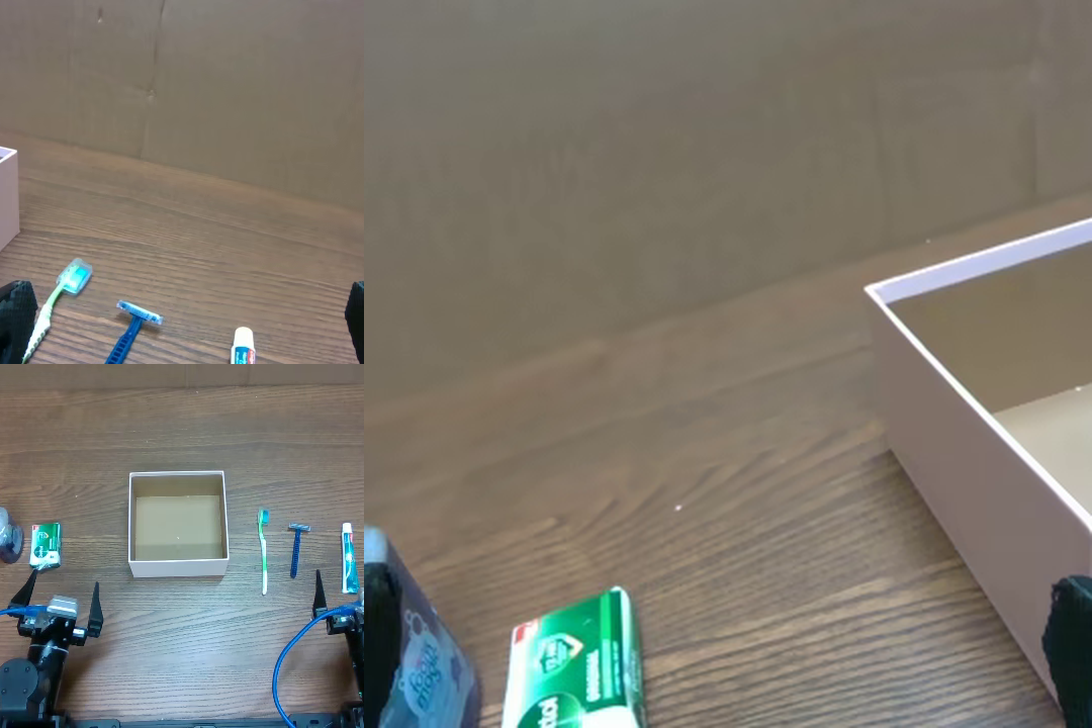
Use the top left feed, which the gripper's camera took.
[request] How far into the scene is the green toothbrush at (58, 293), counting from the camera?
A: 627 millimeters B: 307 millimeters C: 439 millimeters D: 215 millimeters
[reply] B: 307 millimeters
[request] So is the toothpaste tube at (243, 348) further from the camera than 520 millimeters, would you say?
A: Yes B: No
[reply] B: No
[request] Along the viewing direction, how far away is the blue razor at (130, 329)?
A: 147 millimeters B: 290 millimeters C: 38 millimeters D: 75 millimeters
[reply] B: 290 millimeters
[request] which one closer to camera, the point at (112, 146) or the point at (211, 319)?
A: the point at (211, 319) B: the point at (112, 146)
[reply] A: the point at (211, 319)
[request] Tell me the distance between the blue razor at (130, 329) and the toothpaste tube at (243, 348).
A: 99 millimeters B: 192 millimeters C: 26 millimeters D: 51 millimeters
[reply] A: 99 millimeters
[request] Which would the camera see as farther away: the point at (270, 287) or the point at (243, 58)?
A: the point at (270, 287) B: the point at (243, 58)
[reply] B: the point at (243, 58)
